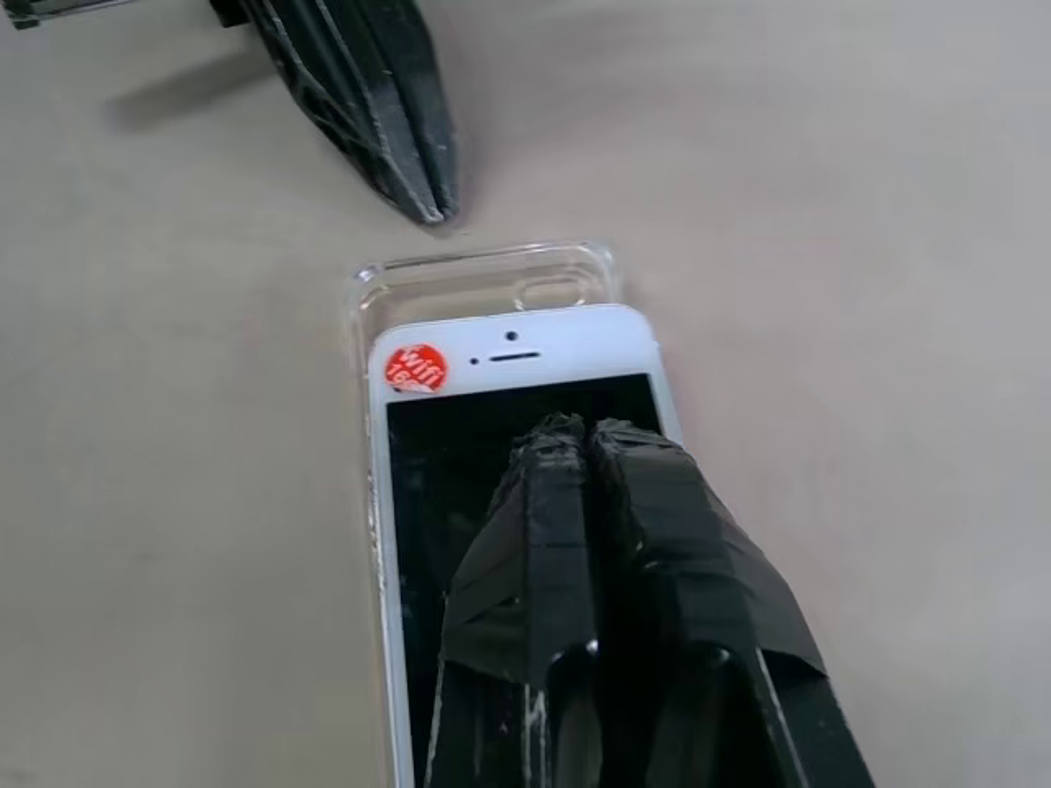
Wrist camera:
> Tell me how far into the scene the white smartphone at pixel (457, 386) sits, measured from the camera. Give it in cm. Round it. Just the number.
12
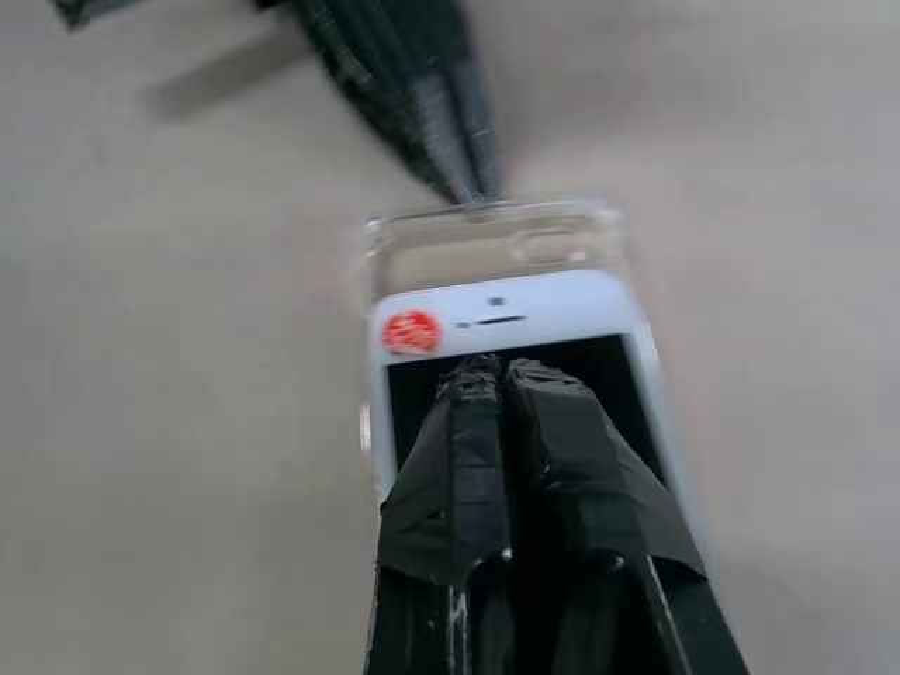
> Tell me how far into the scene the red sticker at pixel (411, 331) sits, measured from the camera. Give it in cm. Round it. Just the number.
11
